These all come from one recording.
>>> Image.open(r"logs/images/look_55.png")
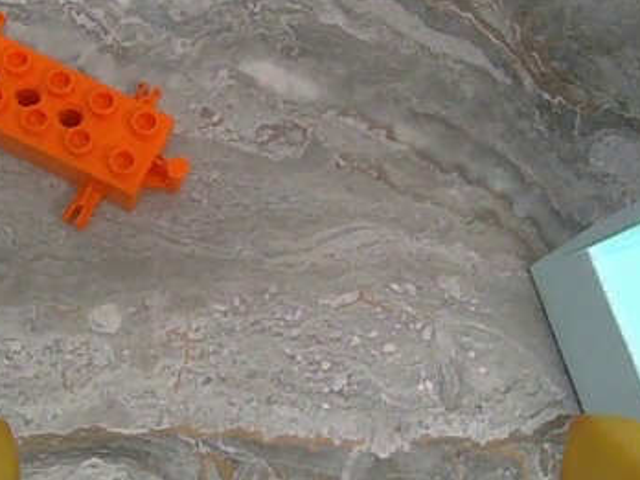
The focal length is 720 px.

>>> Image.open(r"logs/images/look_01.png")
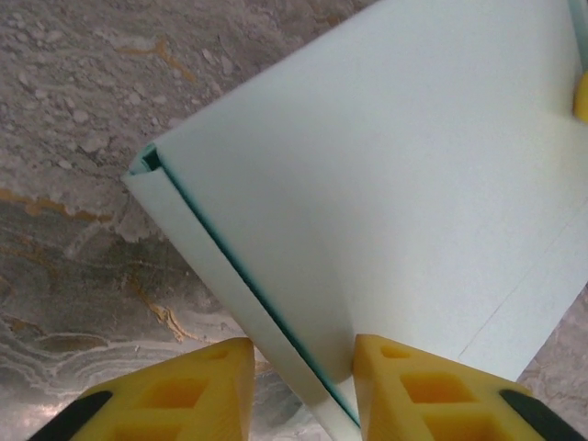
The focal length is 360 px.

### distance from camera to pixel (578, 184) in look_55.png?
30.6 cm

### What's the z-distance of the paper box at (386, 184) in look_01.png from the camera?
10.0 cm

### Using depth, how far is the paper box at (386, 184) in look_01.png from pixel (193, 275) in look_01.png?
6.5 cm

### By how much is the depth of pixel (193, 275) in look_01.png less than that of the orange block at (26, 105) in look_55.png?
13.1 cm

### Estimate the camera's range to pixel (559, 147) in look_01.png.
13.6 cm

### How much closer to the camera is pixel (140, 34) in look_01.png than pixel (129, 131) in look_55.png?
14.3 cm

